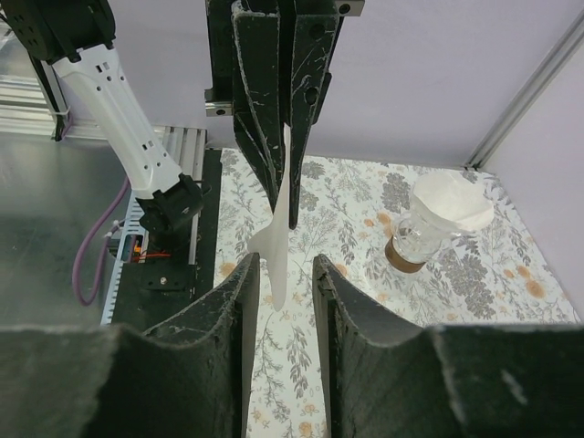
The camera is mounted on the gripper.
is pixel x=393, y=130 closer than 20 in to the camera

No

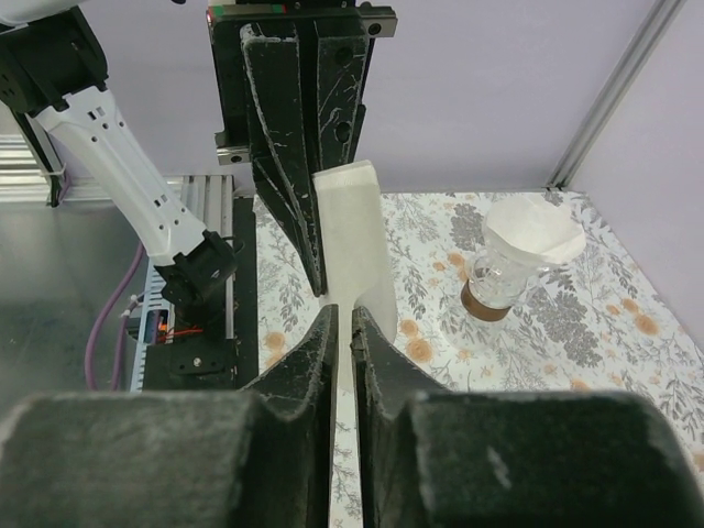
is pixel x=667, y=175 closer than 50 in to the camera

Yes

